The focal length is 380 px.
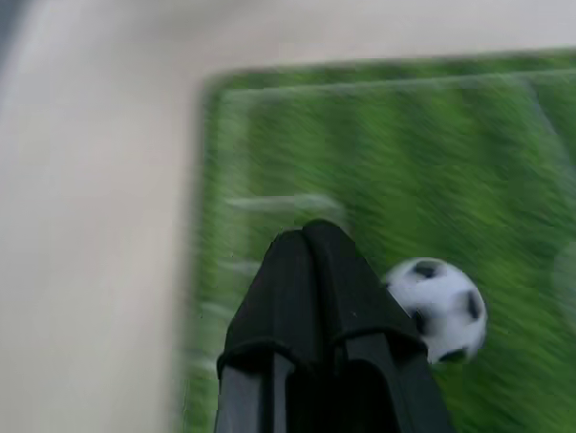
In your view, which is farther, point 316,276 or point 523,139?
point 523,139

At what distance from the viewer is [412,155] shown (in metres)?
0.128

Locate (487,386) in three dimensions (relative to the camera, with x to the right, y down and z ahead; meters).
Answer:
(0.050, 0.042, 0.093)

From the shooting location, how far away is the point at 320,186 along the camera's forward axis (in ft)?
0.408

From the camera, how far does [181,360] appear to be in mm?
104

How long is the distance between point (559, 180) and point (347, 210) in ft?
0.231

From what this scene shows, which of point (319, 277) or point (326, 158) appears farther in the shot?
point (326, 158)

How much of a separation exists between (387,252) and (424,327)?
1.16 inches

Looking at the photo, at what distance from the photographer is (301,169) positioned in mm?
128

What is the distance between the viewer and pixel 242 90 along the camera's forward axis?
0.150 metres

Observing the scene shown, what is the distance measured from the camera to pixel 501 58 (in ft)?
0.497

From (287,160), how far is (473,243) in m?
0.065

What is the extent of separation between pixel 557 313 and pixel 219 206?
0.103 m

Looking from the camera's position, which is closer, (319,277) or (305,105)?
(319,277)

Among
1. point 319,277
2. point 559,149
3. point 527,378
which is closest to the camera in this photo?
point 319,277

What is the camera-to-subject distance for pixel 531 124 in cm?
13.2

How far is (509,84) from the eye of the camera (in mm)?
143

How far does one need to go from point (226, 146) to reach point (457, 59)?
3.99 inches

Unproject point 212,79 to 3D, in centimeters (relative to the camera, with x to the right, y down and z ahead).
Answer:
(-3.2, -5.7, 15.6)

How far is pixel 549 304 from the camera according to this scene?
10.3 cm

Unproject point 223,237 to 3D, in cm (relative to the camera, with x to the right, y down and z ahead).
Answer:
(-2.0, 0.7, 11.9)

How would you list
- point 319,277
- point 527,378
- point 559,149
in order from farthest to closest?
point 559,149, point 527,378, point 319,277

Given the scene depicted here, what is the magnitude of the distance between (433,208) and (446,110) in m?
0.044
